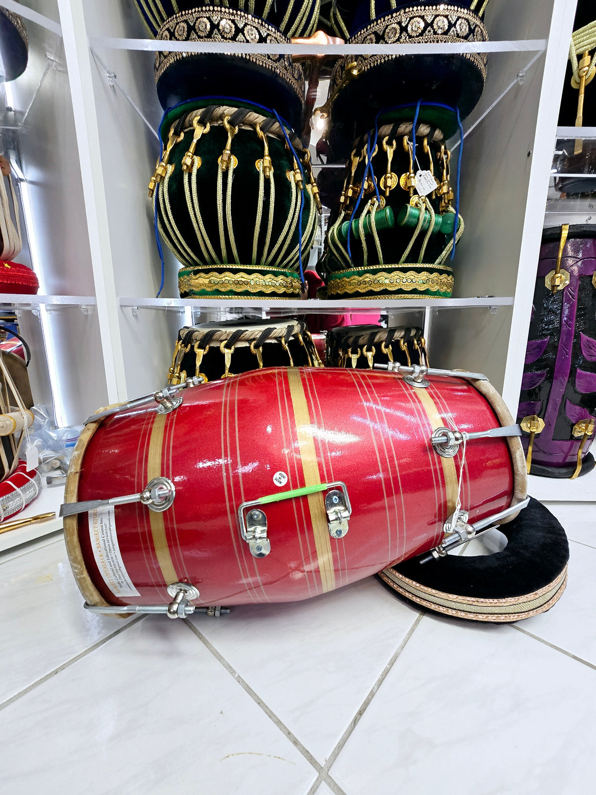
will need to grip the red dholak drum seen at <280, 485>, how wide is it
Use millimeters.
227 millimeters

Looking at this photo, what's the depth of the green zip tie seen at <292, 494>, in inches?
15.3 inches

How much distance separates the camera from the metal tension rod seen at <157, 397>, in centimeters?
45.4 centimeters

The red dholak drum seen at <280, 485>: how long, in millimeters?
454 millimeters

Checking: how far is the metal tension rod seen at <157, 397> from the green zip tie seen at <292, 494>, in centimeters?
18.4 centimeters

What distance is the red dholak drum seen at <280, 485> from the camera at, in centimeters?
39.3 centimeters

